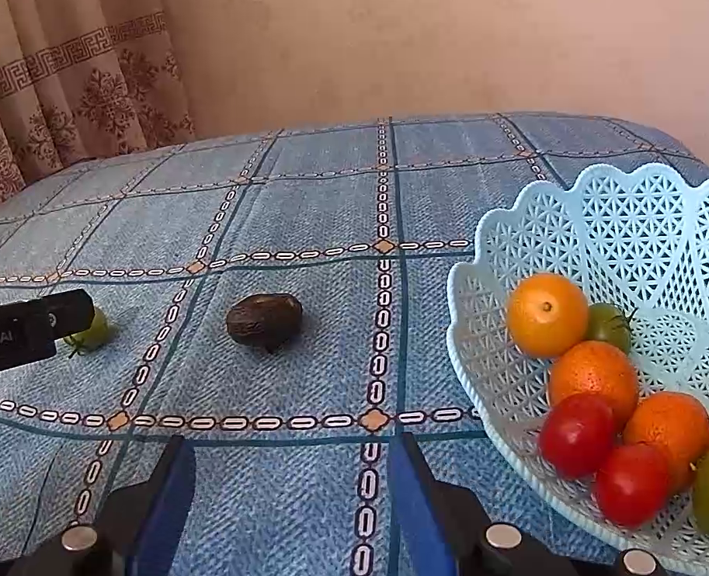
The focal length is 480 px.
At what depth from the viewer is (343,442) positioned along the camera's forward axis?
0.194 m

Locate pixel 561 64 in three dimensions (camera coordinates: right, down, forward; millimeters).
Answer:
(515, -541, 995)

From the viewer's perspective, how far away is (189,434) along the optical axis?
0.670 feet

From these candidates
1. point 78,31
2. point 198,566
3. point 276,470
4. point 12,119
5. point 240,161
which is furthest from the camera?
point 78,31

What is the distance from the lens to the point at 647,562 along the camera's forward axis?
65 mm

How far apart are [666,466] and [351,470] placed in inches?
4.72

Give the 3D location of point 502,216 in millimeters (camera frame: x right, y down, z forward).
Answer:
(72, -35, 223)

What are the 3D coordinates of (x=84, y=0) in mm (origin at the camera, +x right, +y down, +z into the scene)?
(-456, -532, 641)

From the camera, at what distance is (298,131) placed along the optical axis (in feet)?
1.715

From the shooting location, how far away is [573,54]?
3.199 ft

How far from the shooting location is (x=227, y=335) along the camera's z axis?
0.257 metres

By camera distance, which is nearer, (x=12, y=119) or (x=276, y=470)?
(x=276, y=470)

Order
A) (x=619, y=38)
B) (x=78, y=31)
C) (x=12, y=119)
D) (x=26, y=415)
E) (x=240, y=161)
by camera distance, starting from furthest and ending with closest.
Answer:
(x=619, y=38) → (x=78, y=31) → (x=12, y=119) → (x=240, y=161) → (x=26, y=415)

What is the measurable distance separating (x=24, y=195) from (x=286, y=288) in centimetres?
45.1

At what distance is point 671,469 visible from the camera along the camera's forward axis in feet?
0.420

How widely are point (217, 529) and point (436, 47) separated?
110.8 centimetres

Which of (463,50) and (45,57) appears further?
(463,50)

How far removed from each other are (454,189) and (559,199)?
0.415ft

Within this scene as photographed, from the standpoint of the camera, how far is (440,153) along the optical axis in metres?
0.421

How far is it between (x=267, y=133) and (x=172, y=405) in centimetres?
39.9

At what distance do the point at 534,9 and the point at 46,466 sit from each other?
3.934 feet

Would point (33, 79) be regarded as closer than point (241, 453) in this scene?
No

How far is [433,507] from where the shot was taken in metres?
0.088
